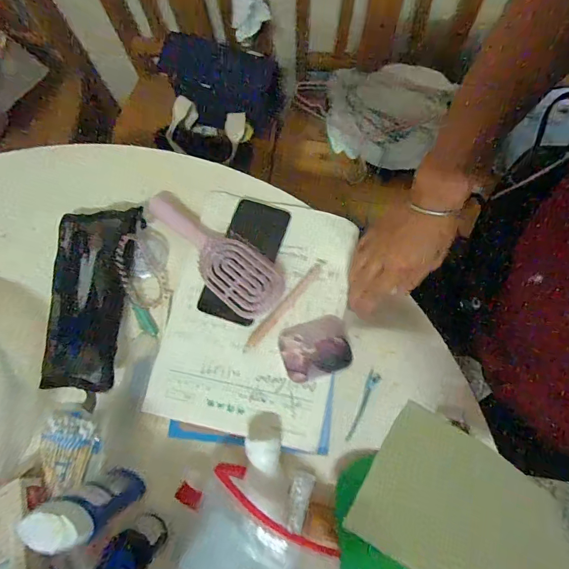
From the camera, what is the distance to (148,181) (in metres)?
0.531

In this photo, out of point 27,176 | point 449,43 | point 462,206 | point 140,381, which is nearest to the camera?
point 462,206

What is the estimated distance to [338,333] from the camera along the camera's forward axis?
45.5 centimetres

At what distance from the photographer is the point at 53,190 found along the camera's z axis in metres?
0.530

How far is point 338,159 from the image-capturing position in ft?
2.920

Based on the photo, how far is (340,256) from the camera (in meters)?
0.488

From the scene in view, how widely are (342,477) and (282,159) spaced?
69.8 cm

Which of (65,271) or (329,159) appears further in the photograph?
(329,159)

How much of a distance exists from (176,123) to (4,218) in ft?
1.498

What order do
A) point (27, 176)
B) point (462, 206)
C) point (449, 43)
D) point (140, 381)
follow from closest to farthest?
point (462, 206) → point (140, 381) → point (27, 176) → point (449, 43)

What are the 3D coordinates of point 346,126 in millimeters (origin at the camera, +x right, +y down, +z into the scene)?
(141, -359, 864)

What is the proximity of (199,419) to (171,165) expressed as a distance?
34.3 cm

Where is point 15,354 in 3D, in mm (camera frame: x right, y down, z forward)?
(-333, 86, 473)

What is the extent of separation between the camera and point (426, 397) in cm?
45.6

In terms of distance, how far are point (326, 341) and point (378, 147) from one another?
1.860ft

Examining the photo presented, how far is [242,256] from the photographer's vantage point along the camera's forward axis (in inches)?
18.46

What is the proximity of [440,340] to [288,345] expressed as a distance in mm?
193

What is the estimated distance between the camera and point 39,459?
0.413m

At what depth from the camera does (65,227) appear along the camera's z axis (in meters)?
0.478

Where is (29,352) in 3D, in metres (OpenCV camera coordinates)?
(-0.316, 0.085, 0.473)

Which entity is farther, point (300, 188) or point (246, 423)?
point (300, 188)

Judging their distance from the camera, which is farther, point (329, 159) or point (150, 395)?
point (329, 159)

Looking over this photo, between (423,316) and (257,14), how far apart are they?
602mm
